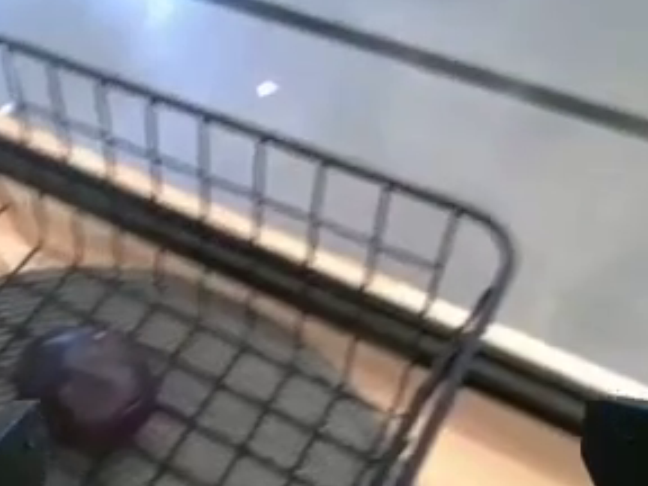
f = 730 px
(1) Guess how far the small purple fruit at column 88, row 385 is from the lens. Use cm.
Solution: Approximately 31.4 cm.
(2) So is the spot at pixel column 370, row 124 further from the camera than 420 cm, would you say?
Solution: Nope.
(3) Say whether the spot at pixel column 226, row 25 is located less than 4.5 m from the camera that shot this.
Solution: Yep.
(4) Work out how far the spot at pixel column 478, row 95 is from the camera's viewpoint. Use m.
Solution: Approximately 1.811 m.
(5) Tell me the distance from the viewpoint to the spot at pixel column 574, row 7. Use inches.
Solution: Approximately 80.1 in.
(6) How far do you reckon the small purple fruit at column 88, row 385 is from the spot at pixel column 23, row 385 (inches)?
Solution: Approximately 1.4 in.
